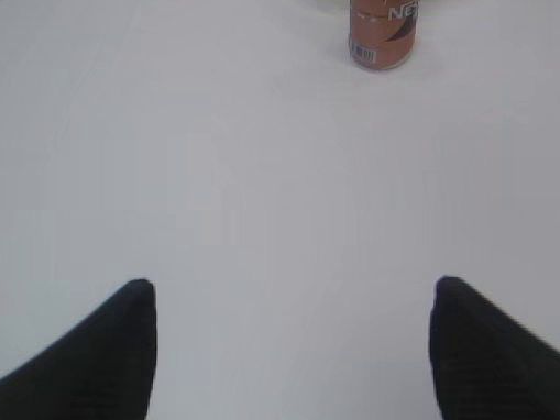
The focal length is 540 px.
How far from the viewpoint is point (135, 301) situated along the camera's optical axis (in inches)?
4.19

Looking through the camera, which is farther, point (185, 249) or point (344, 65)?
point (344, 65)

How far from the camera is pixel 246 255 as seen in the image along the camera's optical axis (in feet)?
1.264

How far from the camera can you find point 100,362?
0.091 metres

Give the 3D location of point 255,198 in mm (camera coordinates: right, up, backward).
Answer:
(-18, 9, -411)

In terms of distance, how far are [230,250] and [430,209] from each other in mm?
147

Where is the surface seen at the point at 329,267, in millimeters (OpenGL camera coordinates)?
(34, -39, -374)

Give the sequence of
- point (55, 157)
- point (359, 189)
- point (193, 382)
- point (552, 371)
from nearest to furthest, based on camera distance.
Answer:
1. point (552, 371)
2. point (193, 382)
3. point (359, 189)
4. point (55, 157)

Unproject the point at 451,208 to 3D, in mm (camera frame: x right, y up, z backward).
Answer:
(123, 1, -390)

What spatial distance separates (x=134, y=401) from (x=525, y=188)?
355 millimetres

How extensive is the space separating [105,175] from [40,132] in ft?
0.278

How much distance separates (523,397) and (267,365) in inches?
10.86

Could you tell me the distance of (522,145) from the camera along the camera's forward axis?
0.414 meters

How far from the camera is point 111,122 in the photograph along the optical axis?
469 mm

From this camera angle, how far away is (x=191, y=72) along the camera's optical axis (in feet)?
1.623

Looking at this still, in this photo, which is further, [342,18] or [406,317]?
[342,18]

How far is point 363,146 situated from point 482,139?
92 mm

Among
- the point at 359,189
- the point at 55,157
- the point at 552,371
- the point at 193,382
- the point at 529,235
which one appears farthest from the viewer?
the point at 55,157

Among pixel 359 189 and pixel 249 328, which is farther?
pixel 359 189

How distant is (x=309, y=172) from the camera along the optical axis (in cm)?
41.9

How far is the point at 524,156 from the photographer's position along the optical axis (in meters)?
0.408

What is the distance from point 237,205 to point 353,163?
0.316ft

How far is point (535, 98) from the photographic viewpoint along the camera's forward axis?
43.9 cm
